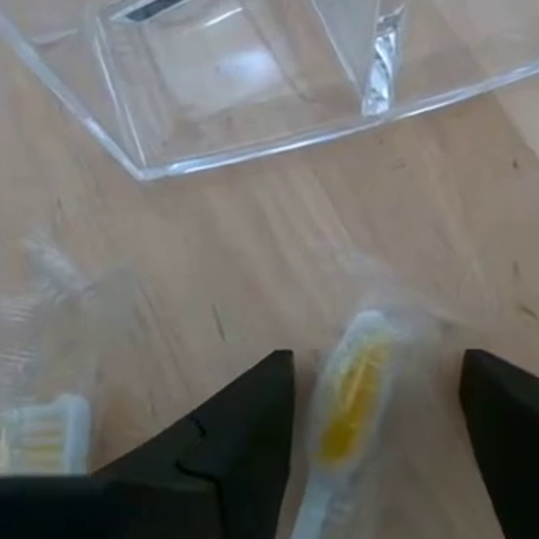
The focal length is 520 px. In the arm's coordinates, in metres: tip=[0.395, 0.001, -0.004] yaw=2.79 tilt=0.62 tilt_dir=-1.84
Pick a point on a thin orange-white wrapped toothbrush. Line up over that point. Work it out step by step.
Thin orange-white wrapped toothbrush: pixel (351, 411)
Spot straight below the gripper: (378, 367)
Gap right in the image ≈ -0.006 m
Gap up in the image ≈ -0.009 m
Image right, in the arm's axes = (cos(yaw), sin(yaw)) = (cos(2.79), sin(2.79)) = (-0.939, 0.344)
Image up, in the arm's axes = (-sin(yaw), cos(yaw)) = (-0.344, -0.939)
Move = gap right · image right + gap up · image up = -0.006 · (-0.939, 0.344) + (-0.009) · (-0.344, -0.939) = (0.009, 0.006) m
Goal = tip + move = (0.395, 0.001) + (0.009, 0.006) = (0.404, 0.007) m
Length of the move = √(0.009² + 0.006²) = 0.011 m
Lined up before moving (within 0.02 m)? 0.011 < 0.02, so yes
